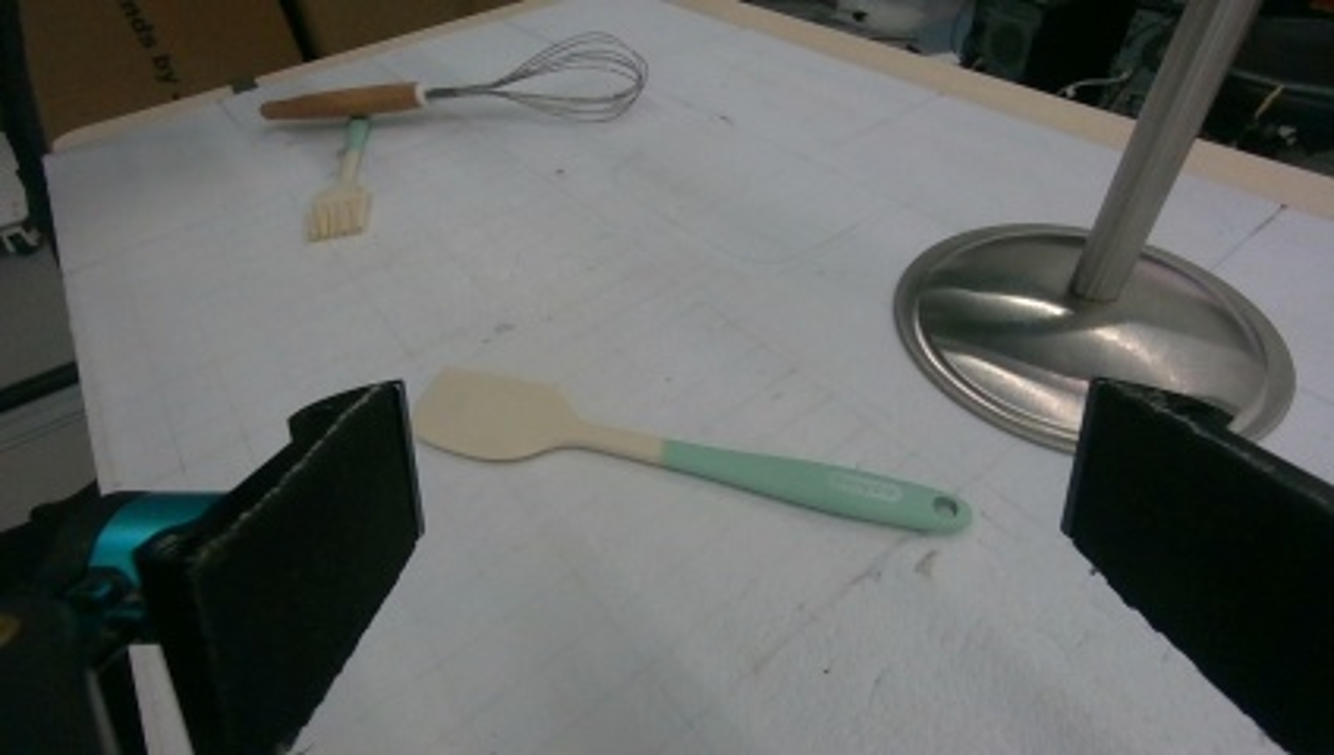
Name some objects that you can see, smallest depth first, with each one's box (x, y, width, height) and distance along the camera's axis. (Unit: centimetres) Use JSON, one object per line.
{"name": "green spatula", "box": [412, 368, 560, 164], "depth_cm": 27.4}
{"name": "metal paper towel holder", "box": [894, 0, 402, 450], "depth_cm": 28.0}
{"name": "whisk with wooden handle", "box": [261, 31, 387, 89], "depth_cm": 52.5}
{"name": "brown cardboard box", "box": [19, 0, 283, 145], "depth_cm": 149.6}

